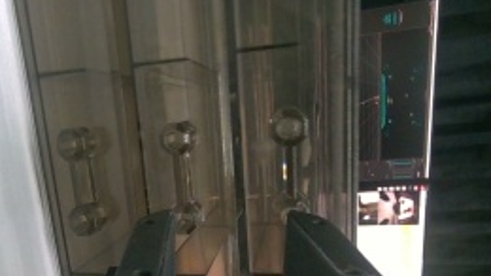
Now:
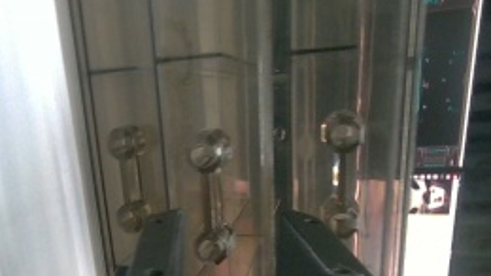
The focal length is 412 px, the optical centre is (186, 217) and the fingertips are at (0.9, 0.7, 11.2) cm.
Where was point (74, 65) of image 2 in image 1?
[23, 68]
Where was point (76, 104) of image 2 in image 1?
[25, 108]
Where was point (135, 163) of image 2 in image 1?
[86, 165]
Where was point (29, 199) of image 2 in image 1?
out of view
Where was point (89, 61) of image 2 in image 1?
[37, 64]
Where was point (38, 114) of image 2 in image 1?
out of view
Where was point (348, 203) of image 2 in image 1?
[297, 196]
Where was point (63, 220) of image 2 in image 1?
[15, 226]
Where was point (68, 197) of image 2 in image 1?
[21, 203]
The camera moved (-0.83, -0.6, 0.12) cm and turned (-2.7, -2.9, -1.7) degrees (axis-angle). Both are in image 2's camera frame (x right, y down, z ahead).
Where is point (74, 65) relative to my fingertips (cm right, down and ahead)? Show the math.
In image 1: (23, 68)
Lens distortion: small
Corrected for the turn = (23, 68) rotated by (2.7, 2.9, 1.7) degrees = (49, 44)
Parallax in x = 49 - 74 = -25 px
Pixels from centre = 49 - 186 = -137 px
Depth = (focal length · move right - pixels from centre · move ahead) / parallax = (412 · (-0.83) - (-137) · 0.12) / (-25) = (-341.96 - (-16.44)) / (-25) = -325.52 / (-25) = 13.0 cm
Right of the camera = (x - centre x) · depth / focal length = (74 - 186) · 13.0 / 412 = -3.5 cm
Down from the camera = (y - centre y) · depth / focal length = (65 - 217) · 13.0 / 412 = -4.8 cm
From the fingertips = (right, down, depth) - fingertips = (-3.5, -4.8, 13.0) - (0.9, 0.7, 11.2) = (-4.4, -5.5, 1.8) cm
Would closing now pinch that exact spot? no
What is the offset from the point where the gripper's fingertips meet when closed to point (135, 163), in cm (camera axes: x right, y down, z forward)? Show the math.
In image 1: (86, 165)
Lens distortion: small
Corrected for the turn = (86, 165) rotated by (2.7, 2.9, 1.7) degrees = (109, 143)
Parallax in x = 109 - 135 = -26 px
Pixels from centre = 109 - 186 = -77 px
Depth = (focal length · move right - pixels from centre · move ahead) / parallax = (412 · (-0.83) - (-77) · 0.12) / (-26) = (-341.96 - (-9.24)) / (-26) = -332.72 / (-26) = 12.8 cm
Right of the camera = (x - centre x) · depth / focal length = (135 - 186) · 12.8 / 412 = -1.6 cm
Down from the camera = (y - centre y) · depth / focal length = (163 - 217) · 12.8 / 412 = -1.7 cm
From the fingertips = (right, down, depth) - fingertips = (-1.6, -1.7, 12.8) - (0.9, 0.7, 11.2) = (-2.5, -2.4, 1.6) cm
Would closing now pinch that exact spot? no
